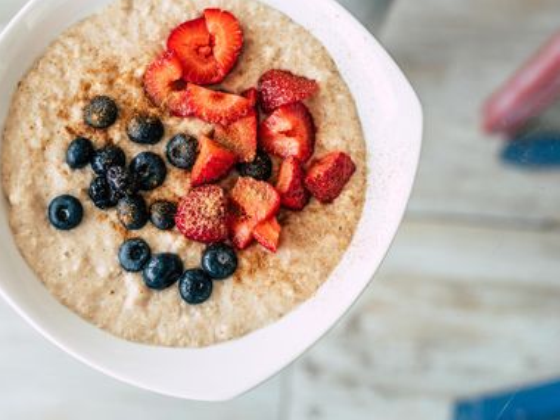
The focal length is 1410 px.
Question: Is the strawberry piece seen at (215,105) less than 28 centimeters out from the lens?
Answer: no

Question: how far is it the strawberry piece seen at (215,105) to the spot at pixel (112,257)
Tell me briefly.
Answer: approx 7.0 centimeters

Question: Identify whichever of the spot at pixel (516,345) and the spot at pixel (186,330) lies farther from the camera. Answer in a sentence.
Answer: I'd go with the spot at pixel (516,345).

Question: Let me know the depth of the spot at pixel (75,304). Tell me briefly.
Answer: Estimated at 53.6 centimeters.

